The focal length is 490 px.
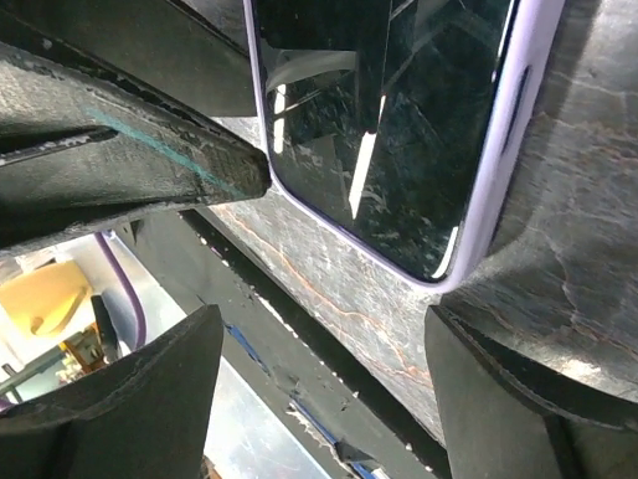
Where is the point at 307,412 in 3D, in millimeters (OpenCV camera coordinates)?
(-7, 99, 276)

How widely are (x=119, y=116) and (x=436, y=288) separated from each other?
0.083 metres

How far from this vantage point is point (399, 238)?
12.3 cm

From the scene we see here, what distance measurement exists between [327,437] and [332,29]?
22.5cm

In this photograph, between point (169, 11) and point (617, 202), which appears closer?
point (617, 202)

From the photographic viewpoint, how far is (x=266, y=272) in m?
0.233

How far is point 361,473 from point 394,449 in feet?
0.153

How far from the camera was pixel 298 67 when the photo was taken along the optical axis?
12.0 centimetres

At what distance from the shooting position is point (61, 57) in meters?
0.097

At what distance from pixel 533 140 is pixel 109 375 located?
0.310 feet

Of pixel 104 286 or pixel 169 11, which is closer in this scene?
pixel 169 11

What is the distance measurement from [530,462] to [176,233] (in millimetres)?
250

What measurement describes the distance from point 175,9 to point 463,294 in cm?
11.0

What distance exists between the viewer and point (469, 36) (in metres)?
0.082

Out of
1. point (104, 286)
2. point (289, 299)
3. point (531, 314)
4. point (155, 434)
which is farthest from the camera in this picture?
point (104, 286)

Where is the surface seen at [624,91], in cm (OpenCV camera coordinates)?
(5.2, -2.5, 8.0)

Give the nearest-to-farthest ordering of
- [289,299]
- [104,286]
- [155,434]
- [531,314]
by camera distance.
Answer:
1. [155,434]
2. [531,314]
3. [289,299]
4. [104,286]

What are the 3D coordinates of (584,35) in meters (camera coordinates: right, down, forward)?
(0.045, -0.035, 0.081)

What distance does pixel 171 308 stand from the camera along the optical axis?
390mm

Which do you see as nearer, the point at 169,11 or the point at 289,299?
the point at 169,11

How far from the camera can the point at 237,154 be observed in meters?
0.113

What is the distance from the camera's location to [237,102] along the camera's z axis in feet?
0.492

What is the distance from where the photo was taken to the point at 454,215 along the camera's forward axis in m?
0.105
